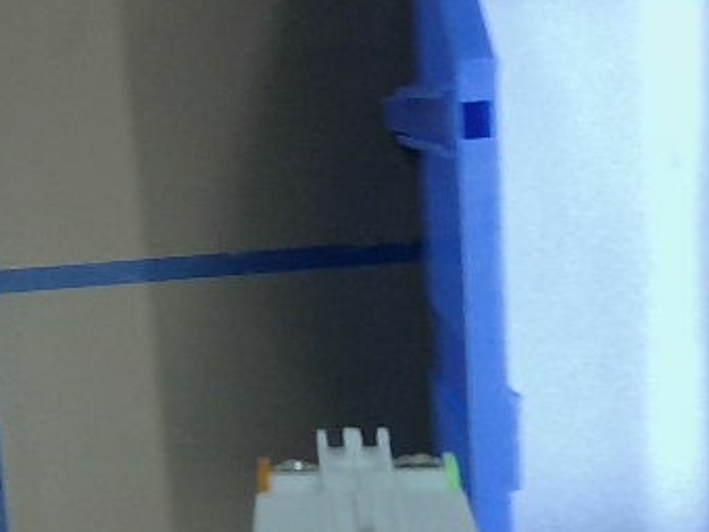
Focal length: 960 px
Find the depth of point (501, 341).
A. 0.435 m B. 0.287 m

B. 0.287 m

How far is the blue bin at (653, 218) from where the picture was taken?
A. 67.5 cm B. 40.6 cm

B. 40.6 cm

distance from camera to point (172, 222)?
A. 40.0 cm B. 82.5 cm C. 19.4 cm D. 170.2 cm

A. 40.0 cm

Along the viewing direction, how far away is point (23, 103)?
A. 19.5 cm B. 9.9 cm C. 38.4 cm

C. 38.4 cm

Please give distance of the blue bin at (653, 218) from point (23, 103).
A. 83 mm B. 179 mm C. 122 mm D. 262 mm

D. 262 mm

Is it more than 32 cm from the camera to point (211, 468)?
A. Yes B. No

A. Yes

